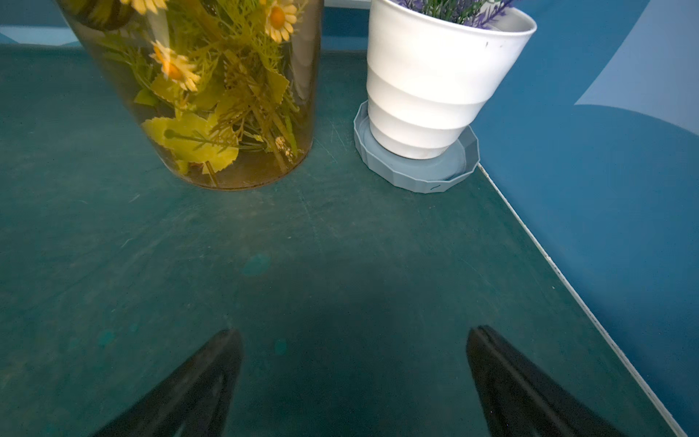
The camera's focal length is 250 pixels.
The range from the camera to the grey saucer at (433, 175) is 258 millimeters.
Lining up the fingers on the grey saucer at (433, 175) means moving them 84 millimeters to the right and 7 millimeters up.
